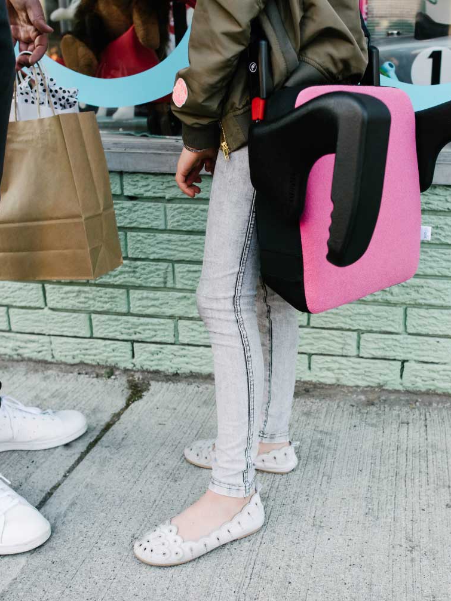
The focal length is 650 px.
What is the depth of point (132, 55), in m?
2.688
